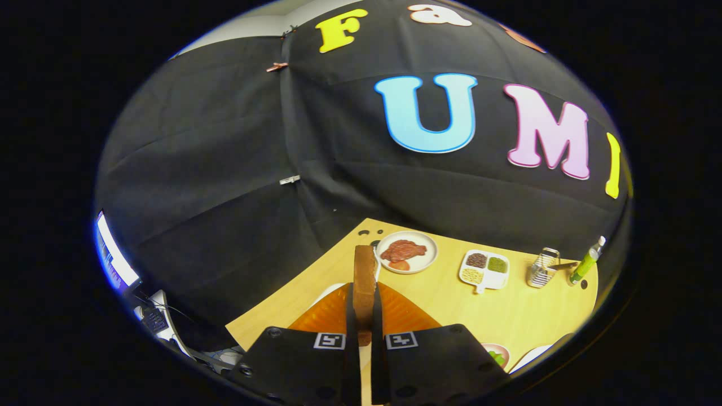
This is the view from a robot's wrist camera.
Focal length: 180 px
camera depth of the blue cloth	blue cloth not found
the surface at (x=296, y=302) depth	435 millimeters
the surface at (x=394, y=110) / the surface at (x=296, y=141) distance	472 millimeters
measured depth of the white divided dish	433 millimeters
